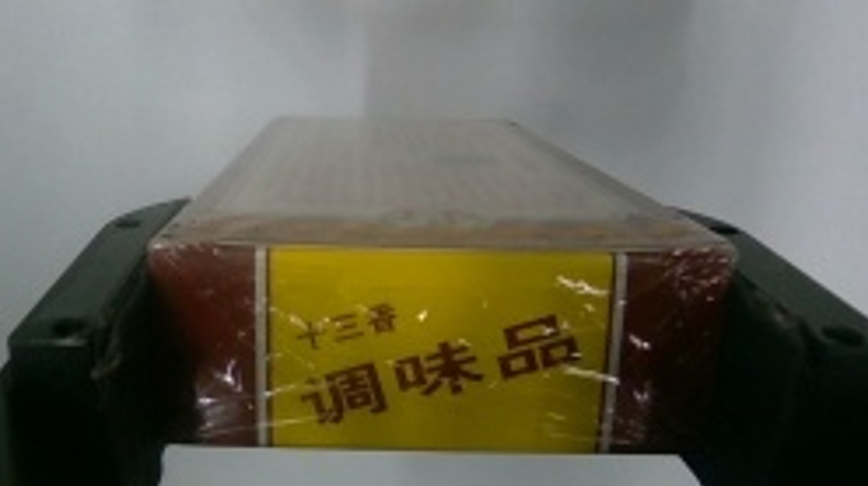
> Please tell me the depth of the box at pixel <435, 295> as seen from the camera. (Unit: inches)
About 3 in.
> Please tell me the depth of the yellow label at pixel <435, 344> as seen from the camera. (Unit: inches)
About 3 in.
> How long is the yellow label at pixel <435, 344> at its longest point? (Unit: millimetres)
About 35 mm.
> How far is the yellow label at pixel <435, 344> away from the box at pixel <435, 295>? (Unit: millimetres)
About 5 mm.
